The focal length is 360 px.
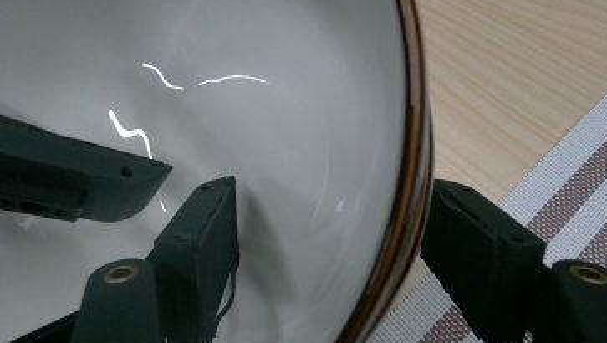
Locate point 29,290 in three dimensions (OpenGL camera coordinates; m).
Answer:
(-0.122, -0.053, -0.158)

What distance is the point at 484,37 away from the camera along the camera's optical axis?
0.220 m

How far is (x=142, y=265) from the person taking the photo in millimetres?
66

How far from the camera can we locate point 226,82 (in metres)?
0.151

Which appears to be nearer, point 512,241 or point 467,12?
point 512,241

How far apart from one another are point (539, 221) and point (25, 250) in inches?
9.31

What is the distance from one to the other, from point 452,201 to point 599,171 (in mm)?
140

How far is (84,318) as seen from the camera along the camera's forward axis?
5.4 centimetres

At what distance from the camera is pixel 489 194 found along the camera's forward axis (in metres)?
0.174

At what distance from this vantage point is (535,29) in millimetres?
220

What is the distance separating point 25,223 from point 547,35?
29.8 centimetres

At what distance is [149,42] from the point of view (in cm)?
15.9

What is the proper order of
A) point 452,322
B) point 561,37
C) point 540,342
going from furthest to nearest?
point 561,37, point 452,322, point 540,342

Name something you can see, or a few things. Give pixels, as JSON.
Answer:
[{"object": "bowl", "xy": [281, 106]}]

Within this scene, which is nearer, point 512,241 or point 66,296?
point 512,241

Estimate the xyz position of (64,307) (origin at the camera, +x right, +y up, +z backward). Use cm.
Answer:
(-10.3, -5.8, -15.3)

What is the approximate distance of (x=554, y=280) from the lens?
64mm
